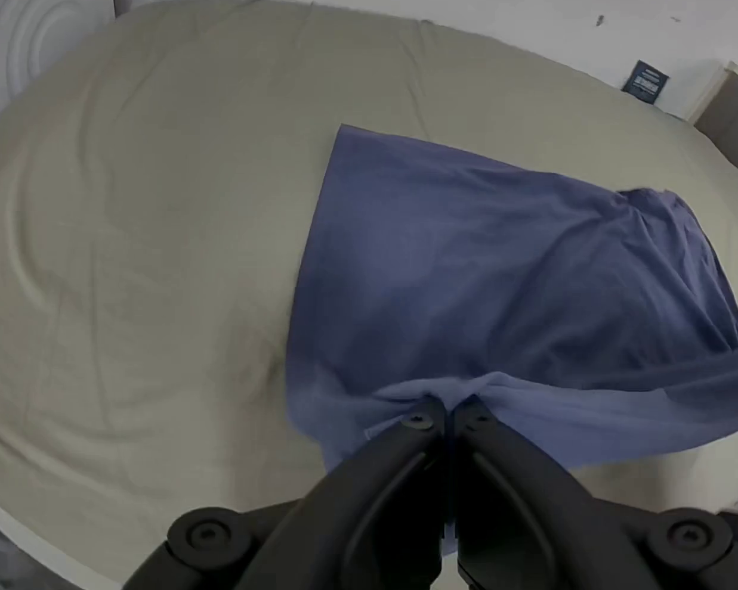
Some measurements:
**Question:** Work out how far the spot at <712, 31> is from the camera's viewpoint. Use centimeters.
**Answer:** 47.7cm.

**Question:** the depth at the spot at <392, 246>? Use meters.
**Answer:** 0.313m.

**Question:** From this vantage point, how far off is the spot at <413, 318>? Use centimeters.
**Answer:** 27.5cm.

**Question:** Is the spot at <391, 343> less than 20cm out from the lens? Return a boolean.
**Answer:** False

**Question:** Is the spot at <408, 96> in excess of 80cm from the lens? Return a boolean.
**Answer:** False

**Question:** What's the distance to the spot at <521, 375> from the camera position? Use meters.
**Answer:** 0.259m.

